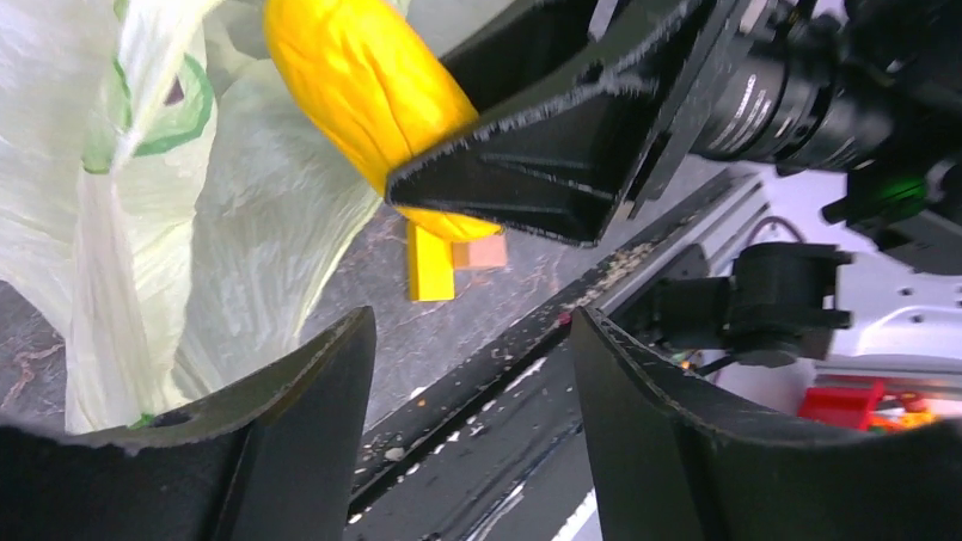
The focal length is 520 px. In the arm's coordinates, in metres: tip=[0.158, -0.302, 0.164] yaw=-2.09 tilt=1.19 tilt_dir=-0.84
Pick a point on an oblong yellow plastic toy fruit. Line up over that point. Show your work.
Oblong yellow plastic toy fruit: pixel (375, 90)
Where the gripper would land: (292, 338)
Error right in the picture: about -0.023 m (measured in the arm's xy plane; from this camera angle, the point appears right of the landing spot)
Error up in the picture: about 0.074 m
Picture right, in the arm's axes = (cos(yaw), sin(yaw)) = (cos(-2.09), sin(-2.09)) = (-0.496, -0.868)
Picture up, in the arm's axes = (-sin(yaw), cos(yaw)) = (0.868, -0.496)
Move = error right * picture right + error up * picture up = -0.023 * (-0.496, -0.868) + 0.074 * (0.868, -0.496) = (0.076, -0.017) m
Goal = tip + move = (0.158, -0.302) + (0.076, -0.017) = (0.234, -0.319) m
Distance to move = sqrt(0.076^2 + (-0.017)^2) = 0.078 m
Lined up already (within 0.02 m)? 0.078 >= 0.02, so no
